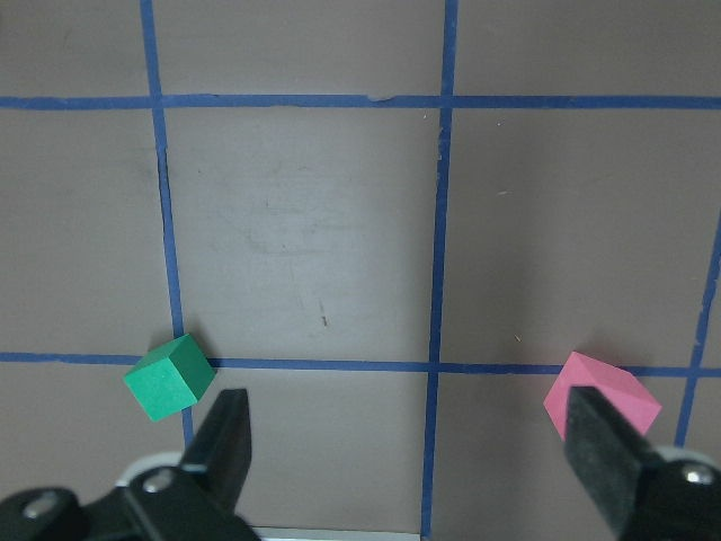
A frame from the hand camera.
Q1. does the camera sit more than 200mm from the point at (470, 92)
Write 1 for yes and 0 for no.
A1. 1

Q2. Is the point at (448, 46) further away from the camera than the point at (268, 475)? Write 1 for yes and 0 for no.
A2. 0

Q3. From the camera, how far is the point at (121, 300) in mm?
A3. 486mm

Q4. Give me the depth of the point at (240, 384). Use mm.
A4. 507mm

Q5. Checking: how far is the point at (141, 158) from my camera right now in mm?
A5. 449mm

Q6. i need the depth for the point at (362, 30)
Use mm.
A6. 415mm

